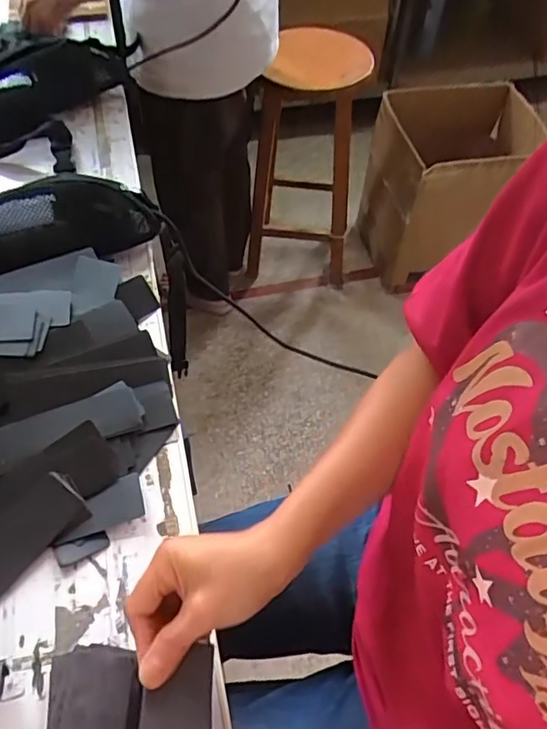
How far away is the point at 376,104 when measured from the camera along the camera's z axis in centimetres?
178.4

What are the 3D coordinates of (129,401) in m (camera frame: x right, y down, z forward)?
(-0.144, 0.038, 0.564)

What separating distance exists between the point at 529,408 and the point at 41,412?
1.479ft

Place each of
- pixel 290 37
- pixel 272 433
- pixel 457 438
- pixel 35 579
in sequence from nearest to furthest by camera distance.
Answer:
pixel 457 438, pixel 35 579, pixel 290 37, pixel 272 433

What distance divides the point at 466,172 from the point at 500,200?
118.0 centimetres

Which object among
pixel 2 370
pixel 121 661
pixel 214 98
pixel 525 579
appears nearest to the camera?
pixel 525 579

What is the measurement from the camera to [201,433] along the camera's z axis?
4.690 feet

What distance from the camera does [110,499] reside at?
0.519 meters

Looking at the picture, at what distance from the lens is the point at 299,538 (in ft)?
1.309

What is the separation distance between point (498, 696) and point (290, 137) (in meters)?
1.993

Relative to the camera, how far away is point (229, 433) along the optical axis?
56.52 inches

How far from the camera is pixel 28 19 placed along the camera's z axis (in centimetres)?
107.6

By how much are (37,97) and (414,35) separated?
66.61 inches

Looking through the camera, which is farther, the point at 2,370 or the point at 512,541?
the point at 2,370

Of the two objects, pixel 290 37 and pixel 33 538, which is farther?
pixel 290 37

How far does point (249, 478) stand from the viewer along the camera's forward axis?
4.518 ft

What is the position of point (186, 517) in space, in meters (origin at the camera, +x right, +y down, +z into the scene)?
(-0.081, 0.142, 0.523)

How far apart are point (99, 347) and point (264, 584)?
314 millimetres

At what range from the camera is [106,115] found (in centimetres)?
88.3

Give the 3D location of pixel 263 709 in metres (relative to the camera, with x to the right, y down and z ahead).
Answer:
(-0.009, 0.325, 0.529)

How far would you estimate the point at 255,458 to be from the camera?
55.37 inches

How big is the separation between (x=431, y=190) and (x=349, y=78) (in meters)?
0.326

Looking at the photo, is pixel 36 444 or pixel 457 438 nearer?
pixel 457 438
